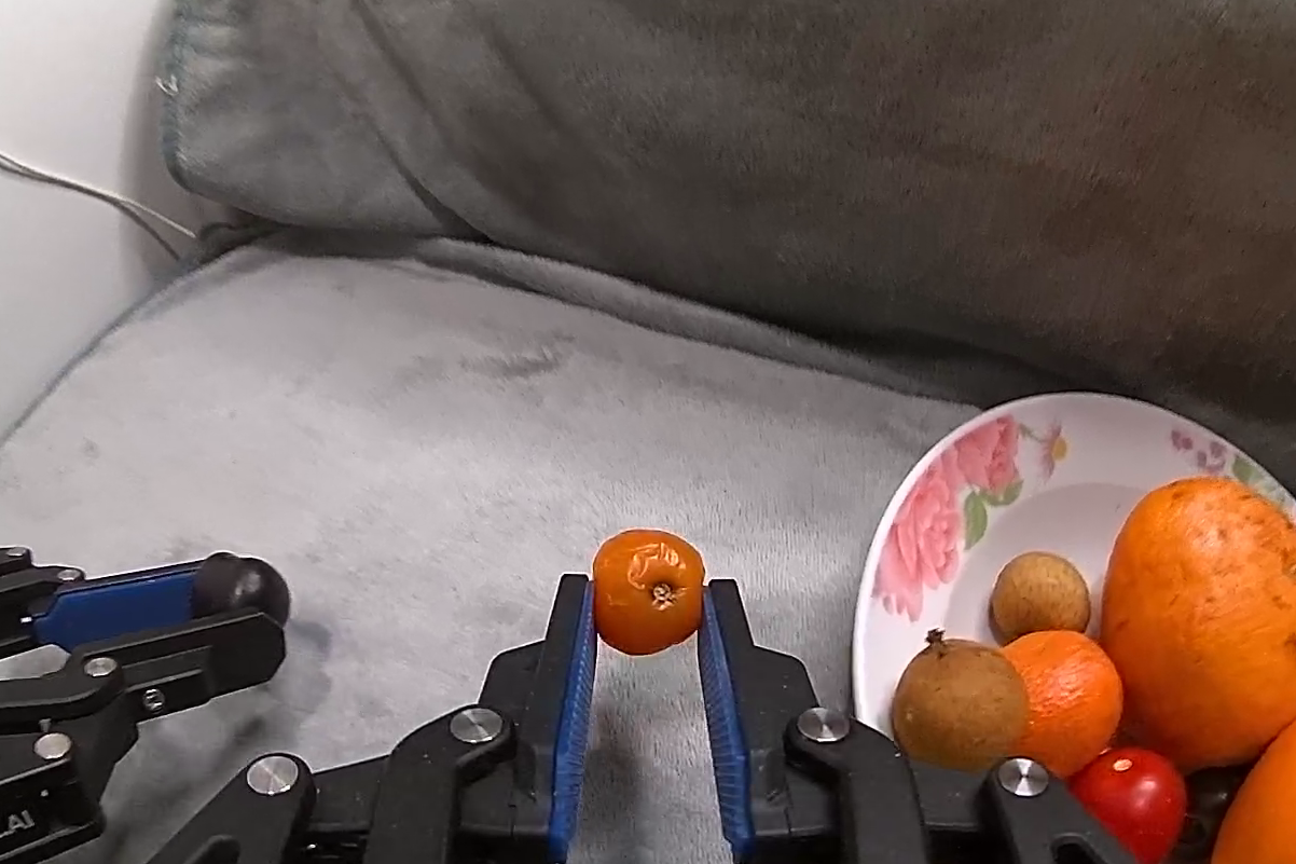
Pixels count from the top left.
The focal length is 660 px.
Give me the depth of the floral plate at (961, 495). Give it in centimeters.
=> 16.1cm
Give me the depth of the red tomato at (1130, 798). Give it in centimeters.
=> 9.2cm
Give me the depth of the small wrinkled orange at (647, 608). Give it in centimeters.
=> 11.3cm
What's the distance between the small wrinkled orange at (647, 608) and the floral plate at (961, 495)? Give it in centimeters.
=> 9.7cm
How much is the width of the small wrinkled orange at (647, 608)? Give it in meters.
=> 0.019m
